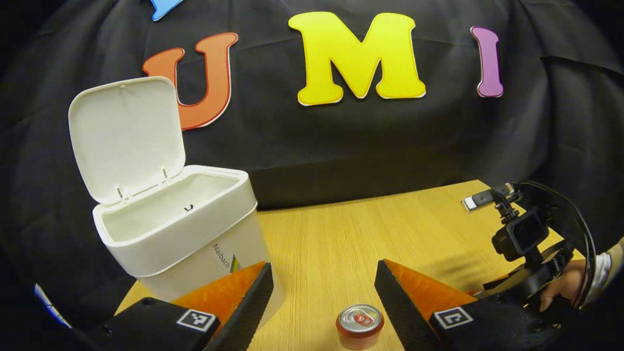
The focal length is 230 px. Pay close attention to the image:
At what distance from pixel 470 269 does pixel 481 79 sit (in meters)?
0.608

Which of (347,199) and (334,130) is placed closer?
(334,130)

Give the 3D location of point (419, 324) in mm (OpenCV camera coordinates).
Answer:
(45, 73, 66)

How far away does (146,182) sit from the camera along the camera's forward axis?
28.3 cm

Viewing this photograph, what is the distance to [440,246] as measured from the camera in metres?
0.422

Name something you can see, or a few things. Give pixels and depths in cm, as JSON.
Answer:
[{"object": "pale wood-grain table", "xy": [363, 232], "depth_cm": 53.4}, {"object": "red can", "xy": [359, 327], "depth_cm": 20.0}, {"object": "white plastic bin", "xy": [191, 235], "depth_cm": 18.2}]

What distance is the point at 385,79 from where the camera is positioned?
19.09 inches

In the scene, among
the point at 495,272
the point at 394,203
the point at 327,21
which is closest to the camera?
the point at 495,272

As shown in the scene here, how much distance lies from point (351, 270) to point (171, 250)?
36.3 cm

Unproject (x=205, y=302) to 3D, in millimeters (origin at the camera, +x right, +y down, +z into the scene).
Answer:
(-56, 73, 86)

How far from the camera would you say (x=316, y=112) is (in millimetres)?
522

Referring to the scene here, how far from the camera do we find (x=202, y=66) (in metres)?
0.477

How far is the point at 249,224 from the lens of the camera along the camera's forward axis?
263mm

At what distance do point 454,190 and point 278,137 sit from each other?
0.598 m

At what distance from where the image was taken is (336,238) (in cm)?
53.1

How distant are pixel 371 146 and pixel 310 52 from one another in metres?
0.319

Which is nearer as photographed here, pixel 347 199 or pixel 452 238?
pixel 452 238

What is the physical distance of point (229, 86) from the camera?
19.65 inches
